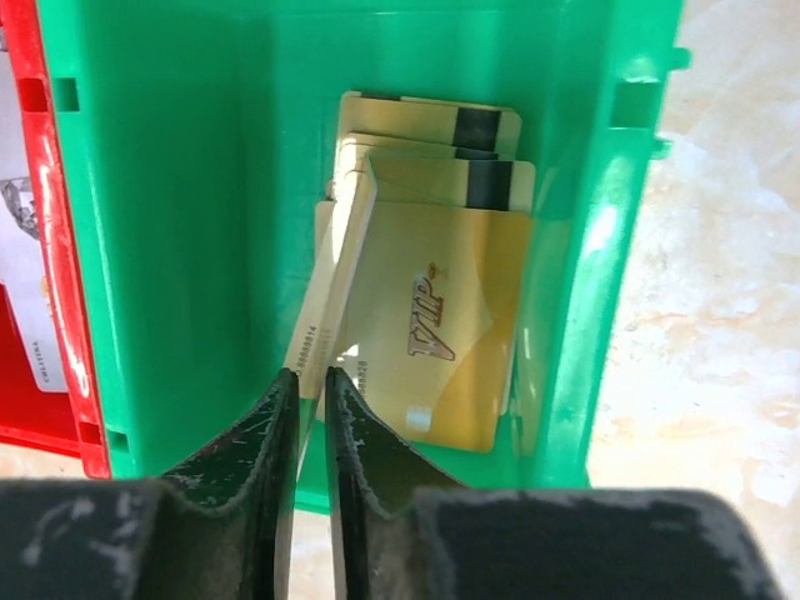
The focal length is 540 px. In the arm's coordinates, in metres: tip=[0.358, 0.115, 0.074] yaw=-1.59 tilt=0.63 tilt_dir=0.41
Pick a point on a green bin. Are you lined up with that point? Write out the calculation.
Green bin: at (199, 84)
Where the gripper would land if it went straight down: (312, 378)
Gap right in the image: about -0.040 m
Gap up in the image: about 0.078 m
Image right, in the arm's axes = (cos(yaw), sin(yaw)) = (cos(-1.59), sin(-1.59)) = (-0.019, -1.000)
Image up, in the arm's axes = (-sin(yaw), cos(yaw)) = (1.000, -0.019)
Move = gap right * image right + gap up * image up = -0.040 * (-0.019, -1.000) + 0.078 * (1.000, -0.019) = (0.079, 0.039) m
New position = tip + move = (0.358, 0.115) + (0.079, 0.039) = (0.437, 0.154) m
Distance to move = sqrt(0.079^2 + 0.039^2) = 0.088 m
Lined up (within 0.02 m)? 0.088 >= 0.02, so no
